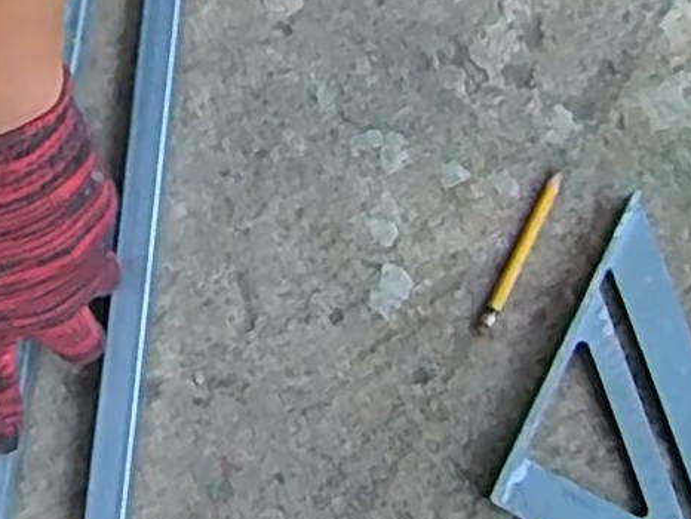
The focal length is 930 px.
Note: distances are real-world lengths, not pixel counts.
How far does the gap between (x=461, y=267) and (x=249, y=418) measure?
139 mm

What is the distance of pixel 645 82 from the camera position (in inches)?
20.77

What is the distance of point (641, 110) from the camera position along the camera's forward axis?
526 millimetres

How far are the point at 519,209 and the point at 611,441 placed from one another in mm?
131

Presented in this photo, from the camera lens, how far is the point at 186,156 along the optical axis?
0.518 meters

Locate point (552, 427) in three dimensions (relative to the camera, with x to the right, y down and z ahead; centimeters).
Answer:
(10.8, 8.8, 49.1)

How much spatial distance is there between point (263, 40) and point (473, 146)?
13.5 cm

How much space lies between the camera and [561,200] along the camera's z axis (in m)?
0.514

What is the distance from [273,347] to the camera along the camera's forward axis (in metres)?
0.498

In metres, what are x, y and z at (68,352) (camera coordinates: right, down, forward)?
(-0.135, 0.045, 0.452)

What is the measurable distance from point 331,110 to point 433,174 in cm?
6.8

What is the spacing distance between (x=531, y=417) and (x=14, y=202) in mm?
274

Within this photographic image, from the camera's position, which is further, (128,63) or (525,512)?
(128,63)

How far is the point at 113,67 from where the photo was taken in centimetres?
52.4

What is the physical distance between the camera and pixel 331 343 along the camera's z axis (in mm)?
499

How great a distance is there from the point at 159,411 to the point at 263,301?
0.259 ft

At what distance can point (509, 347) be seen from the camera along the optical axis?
0.499 metres

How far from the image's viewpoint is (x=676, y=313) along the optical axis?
0.495 m

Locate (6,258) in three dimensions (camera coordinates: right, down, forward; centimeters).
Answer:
(-15.1, 0.0, 41.1)
